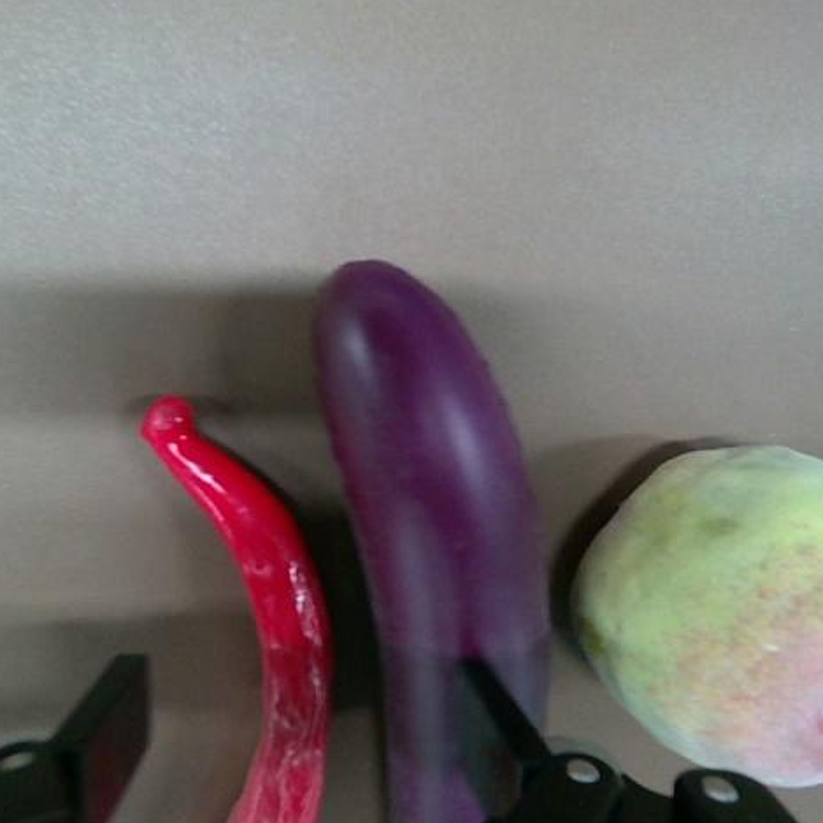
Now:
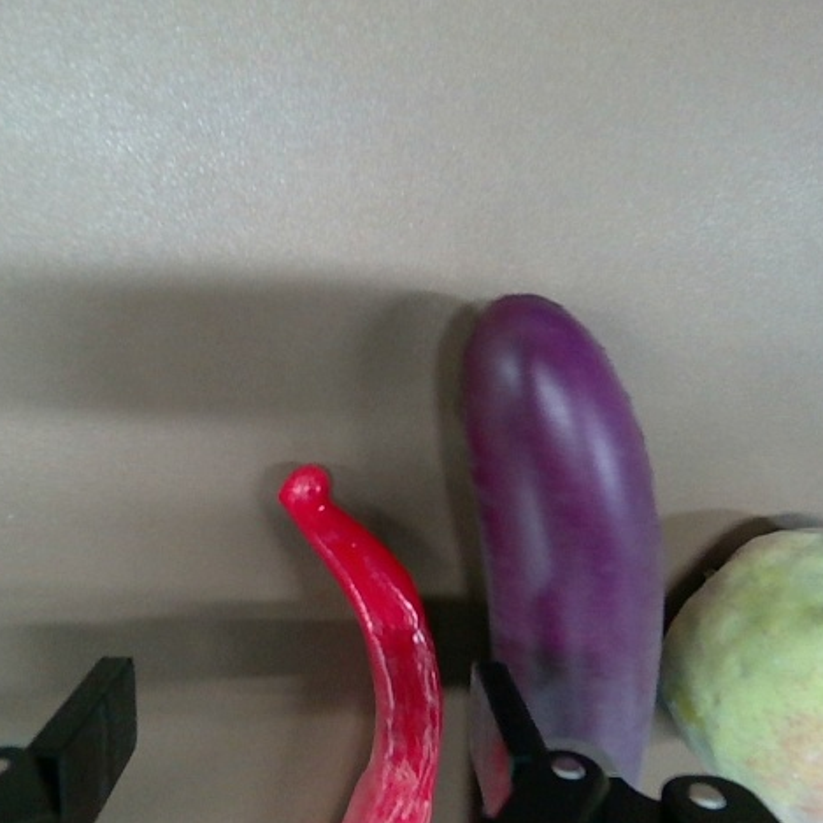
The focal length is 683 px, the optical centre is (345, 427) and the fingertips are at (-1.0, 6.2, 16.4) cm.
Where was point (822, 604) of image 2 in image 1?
[720, 517]
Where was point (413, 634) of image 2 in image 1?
[291, 573]
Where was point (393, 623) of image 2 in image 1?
[269, 562]
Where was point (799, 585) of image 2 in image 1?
[700, 500]
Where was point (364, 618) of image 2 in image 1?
[237, 555]
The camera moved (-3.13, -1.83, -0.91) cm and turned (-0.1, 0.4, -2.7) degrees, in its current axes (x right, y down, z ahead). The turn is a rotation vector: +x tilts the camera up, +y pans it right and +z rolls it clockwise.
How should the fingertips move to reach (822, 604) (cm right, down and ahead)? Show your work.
In image 1: (720, 517)
Lens distortion: small
Without the rotation = (720, 517) rotated by (0.1, -0.4, 2.7) degrees = (709, 533)
Shift in x = 709 - 822 = -113 px
Pixels from centre = 709 - 345 = 364 px
Depth = (focal length * move right - pixels from centre * move ahead) / shift = (683 * (-3.13) - 364 * (-0.91)) / (-113) = (-2137.79 - (-331.24)) / (-113) = -1806.55 / (-113) = 16.0 cm
Right of the camera = (x - centre x) * depth / focal length = (822 - 345) * 16.0 / 683 = 11.2 cm
Down from the camera = (y - centre y) * depth / focal length = (604 - 427) * 16.0 / 683 = 4.1 cm
From the fingertips = (right, down, depth) - fingertips = (11.2, 4.1, 16.0) - (-1.0, 6.2, 16.4) = (12.2, -2.1, -0.4) cm
Would the fingertips close on that exact spot? no
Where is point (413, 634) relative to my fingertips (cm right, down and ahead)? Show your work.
In image 1: (291, 573)
Lens distortion: small
Without the rotation = (291, 573) rotated by (0.1, -0.4, 2.7) degrees = (279, 569)
Shift in x = 279 - 413 = -134 px
Pixels from centre = 279 - 345 = -66 px
Depth = (focal length * move right - pixels from centre * move ahead) / shift = (683 * (-3.13) - (-66) * (-0.91)) / (-134) = (-2137.79 - 60.06) / (-134) = -2197.85 / (-134) = 16.4 cm
Right of the camera = (x - centre x) * depth / focal length = (413 - 345) * 16.4 / 683 = 1.6 cm
Down from the camera = (y - centre y) * depth / focal length = (634 - 427) * 16.4 / 683 = 5.0 cm
From the fingertips = (right, down, depth) - fingertips = (1.6, 5.0, 16.4) - (-1.0, 6.2, 16.4) = (2.6, -1.2, 0.0) cm
Would the fingertips close on that exact spot? maybe
